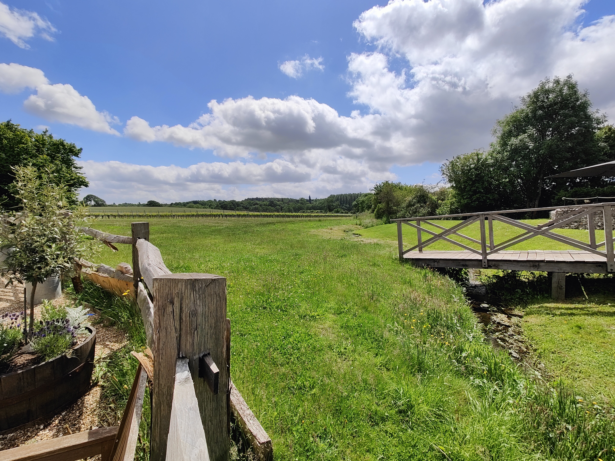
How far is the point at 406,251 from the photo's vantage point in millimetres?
10172

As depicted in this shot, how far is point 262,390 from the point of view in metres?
3.29

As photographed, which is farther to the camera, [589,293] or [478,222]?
[478,222]

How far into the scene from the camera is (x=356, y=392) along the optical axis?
336 centimetres

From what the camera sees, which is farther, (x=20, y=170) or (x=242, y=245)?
(x=242, y=245)

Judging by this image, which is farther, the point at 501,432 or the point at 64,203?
the point at 64,203

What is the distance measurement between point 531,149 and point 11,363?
105ft

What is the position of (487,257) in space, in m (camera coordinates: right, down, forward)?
(5.35, 0.80, 7.93)

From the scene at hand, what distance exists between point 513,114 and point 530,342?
3034cm

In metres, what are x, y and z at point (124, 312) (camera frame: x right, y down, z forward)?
(-3.09, 1.38, 4.50)

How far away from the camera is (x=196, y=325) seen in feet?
3.95

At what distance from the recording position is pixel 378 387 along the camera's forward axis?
3451 millimetres

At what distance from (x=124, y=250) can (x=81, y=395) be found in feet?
34.8

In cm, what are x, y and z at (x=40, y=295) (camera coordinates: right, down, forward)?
(-557, 136, 557)

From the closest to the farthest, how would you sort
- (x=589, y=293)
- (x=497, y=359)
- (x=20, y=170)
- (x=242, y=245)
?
(x=20, y=170)
(x=497, y=359)
(x=589, y=293)
(x=242, y=245)

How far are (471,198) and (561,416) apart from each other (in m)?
26.3

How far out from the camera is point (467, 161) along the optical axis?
2589 centimetres

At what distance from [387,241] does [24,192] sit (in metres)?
16.5

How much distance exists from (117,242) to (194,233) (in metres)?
20.6

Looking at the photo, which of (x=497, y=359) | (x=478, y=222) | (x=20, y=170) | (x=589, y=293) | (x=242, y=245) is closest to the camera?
(x=20, y=170)

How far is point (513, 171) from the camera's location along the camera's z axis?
24812mm

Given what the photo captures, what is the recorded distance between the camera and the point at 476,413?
303 centimetres

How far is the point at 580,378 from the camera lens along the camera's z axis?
3.88 metres
